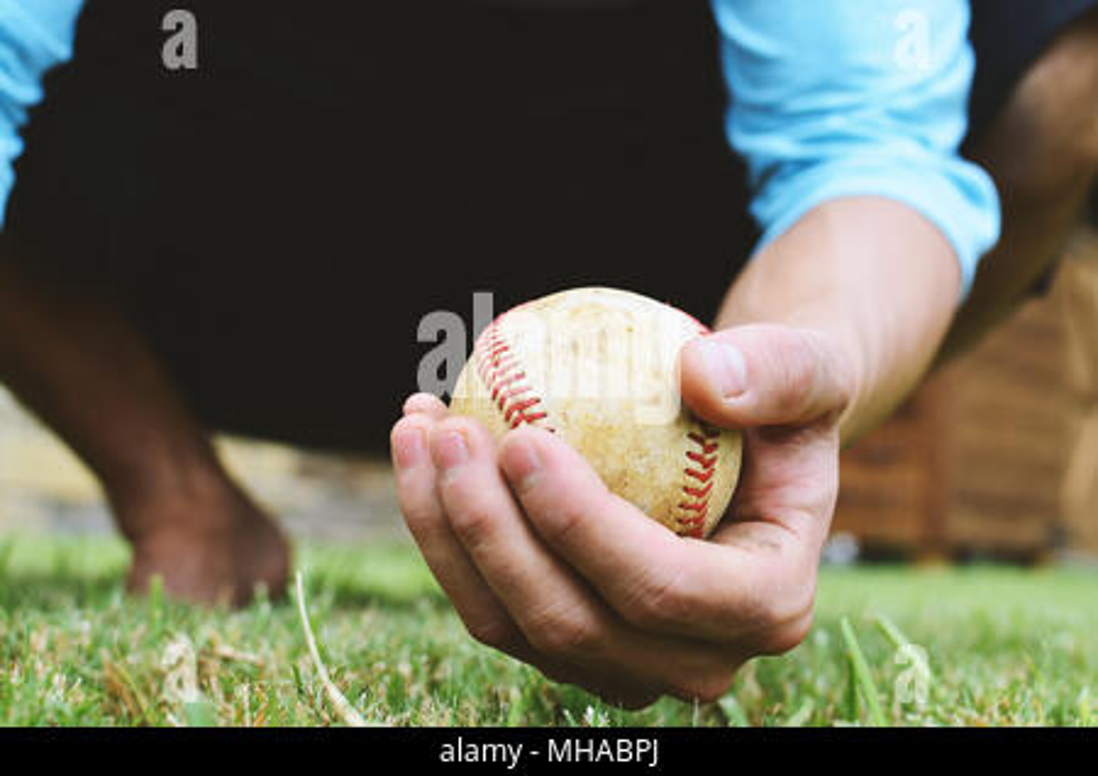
Report the depth value at the worn baseball at (606, 398). Measure in inches.
15.8
What is the maximum extent of the worn baseball at (606, 398), in inches?
2.9
